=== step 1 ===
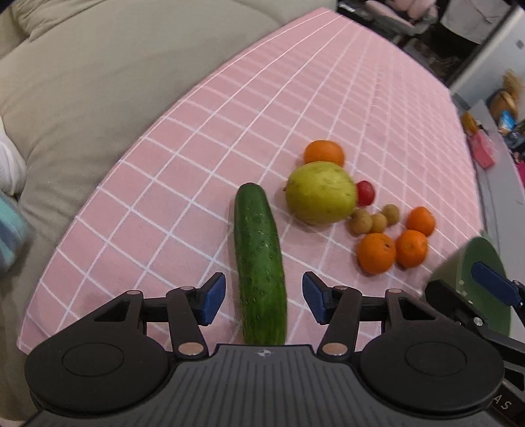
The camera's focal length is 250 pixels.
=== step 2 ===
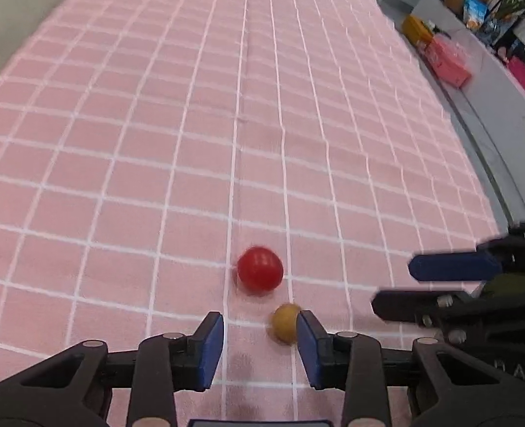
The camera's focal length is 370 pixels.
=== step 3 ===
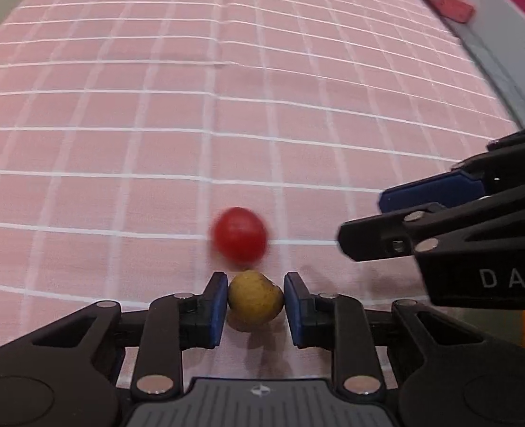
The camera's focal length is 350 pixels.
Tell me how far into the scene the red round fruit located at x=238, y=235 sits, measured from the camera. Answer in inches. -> 7.2
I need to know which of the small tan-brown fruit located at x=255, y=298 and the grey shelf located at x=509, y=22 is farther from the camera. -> grey shelf
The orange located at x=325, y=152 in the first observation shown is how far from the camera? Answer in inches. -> 9.5
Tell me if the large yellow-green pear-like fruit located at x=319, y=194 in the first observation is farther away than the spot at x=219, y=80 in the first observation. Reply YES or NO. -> NO.
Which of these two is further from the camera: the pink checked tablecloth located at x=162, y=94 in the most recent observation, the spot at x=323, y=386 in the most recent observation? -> pink checked tablecloth located at x=162, y=94 in the most recent observation
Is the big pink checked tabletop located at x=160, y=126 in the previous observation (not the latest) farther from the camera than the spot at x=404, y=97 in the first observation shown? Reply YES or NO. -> NO.
